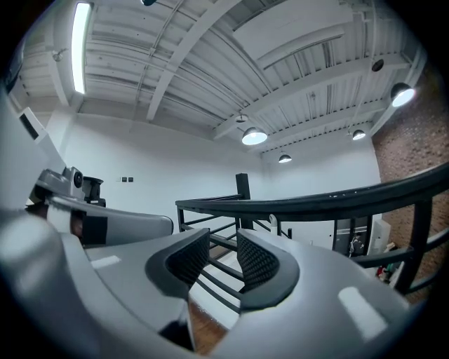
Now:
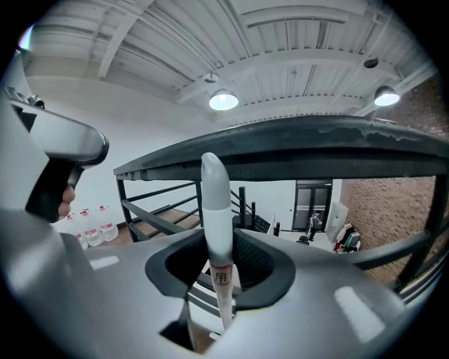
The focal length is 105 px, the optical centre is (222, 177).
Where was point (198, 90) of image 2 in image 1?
[231, 128]
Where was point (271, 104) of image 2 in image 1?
[298, 128]
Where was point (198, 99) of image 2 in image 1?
[231, 134]
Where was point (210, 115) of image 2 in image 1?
[244, 146]
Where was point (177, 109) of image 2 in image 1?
[214, 145]
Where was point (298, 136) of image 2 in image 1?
[289, 208]
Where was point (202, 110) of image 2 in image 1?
[236, 143]
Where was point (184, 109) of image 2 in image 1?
[220, 144]
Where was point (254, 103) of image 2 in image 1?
[282, 130]
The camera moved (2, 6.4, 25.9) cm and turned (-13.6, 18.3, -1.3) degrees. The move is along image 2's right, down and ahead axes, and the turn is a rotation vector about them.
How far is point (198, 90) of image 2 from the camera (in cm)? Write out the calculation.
Same point in image 1: (231, 128)
Lens distortion: too large to triangulate
Depth by eye ~ 198.8 cm
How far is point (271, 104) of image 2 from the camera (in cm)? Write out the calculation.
Same point in image 1: (298, 128)
Lens distortion: too large to triangulate
Depth by eye ~ 290.8 cm
